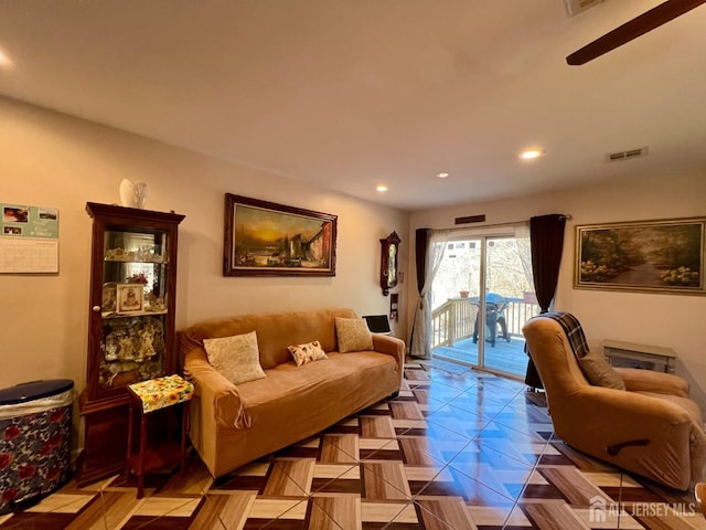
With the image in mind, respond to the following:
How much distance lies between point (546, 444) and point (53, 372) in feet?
12.7

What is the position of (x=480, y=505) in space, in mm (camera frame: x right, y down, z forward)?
(794, 1495, 1731)

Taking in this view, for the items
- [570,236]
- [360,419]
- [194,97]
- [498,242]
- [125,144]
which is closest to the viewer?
[194,97]

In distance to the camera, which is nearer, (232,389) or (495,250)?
(232,389)

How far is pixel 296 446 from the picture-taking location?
2.30m

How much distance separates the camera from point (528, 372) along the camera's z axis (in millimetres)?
3459

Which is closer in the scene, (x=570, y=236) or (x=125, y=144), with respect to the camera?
(x=125, y=144)

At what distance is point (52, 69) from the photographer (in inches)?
59.7

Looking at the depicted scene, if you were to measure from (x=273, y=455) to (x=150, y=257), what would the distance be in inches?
71.7

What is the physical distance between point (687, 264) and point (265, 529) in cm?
423

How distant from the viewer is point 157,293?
7.38 ft

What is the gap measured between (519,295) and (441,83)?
332 cm

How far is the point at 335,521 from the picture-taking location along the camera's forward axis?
160 centimetres

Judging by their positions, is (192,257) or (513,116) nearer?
(513,116)

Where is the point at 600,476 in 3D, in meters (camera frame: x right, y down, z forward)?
(1.80, 1.54, 2.02)

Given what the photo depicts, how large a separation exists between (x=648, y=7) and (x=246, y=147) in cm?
251

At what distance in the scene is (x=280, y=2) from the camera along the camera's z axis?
3.61 feet

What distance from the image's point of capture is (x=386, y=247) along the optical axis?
173 inches

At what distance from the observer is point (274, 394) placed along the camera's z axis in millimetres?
2117

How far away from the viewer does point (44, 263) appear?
1.90 metres

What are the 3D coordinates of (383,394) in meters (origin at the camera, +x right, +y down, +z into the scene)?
(0.33, 1.40, 3.01)

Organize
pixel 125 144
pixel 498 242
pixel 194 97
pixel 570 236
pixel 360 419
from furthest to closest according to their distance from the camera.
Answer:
pixel 498 242 > pixel 570 236 > pixel 360 419 > pixel 125 144 > pixel 194 97

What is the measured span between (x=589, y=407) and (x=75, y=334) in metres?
3.91
